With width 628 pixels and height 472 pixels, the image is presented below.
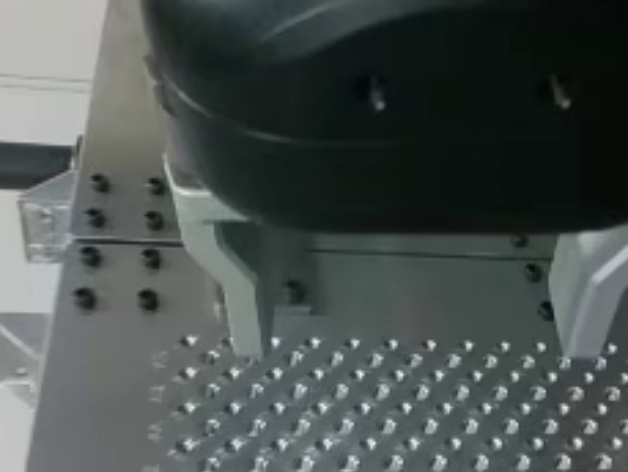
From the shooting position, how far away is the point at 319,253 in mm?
458

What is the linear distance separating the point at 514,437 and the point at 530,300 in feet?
0.320

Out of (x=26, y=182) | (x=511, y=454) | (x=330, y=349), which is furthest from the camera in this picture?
(x=26, y=182)

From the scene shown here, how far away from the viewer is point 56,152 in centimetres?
53.5

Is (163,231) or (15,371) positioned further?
(163,231)

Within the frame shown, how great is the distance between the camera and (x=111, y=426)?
0.357 meters

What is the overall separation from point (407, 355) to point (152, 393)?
12.5 cm

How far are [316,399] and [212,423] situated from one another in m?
0.049

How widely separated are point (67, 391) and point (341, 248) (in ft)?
0.550

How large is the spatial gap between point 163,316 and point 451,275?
15.9 centimetres

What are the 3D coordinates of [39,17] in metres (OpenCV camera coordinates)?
(-0.354, -0.280, 1.126)

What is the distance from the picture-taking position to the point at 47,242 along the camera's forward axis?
1.620ft

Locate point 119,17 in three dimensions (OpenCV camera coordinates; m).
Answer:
(-0.139, -0.156, 0.621)

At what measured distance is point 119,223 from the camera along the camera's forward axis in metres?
0.456

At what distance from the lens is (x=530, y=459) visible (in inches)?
14.62

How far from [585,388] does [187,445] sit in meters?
0.198

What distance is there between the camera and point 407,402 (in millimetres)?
388

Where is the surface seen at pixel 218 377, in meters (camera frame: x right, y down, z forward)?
(-0.044, 0.065, 0.385)

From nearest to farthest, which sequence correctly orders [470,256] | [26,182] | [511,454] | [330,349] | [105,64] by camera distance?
[511,454] < [330,349] < [470,256] < [26,182] < [105,64]

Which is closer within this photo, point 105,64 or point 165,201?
point 165,201

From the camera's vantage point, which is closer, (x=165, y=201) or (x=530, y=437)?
(x=530, y=437)

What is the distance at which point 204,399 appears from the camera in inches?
14.72

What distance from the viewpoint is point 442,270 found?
463 mm
